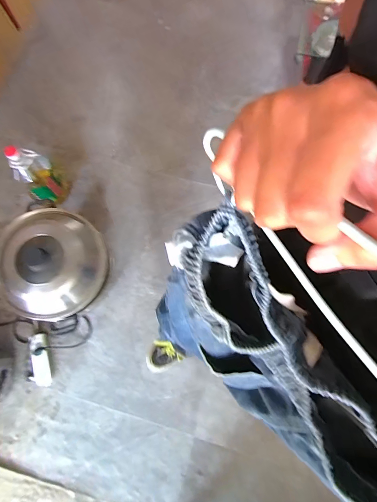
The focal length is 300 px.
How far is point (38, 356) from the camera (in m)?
1.140
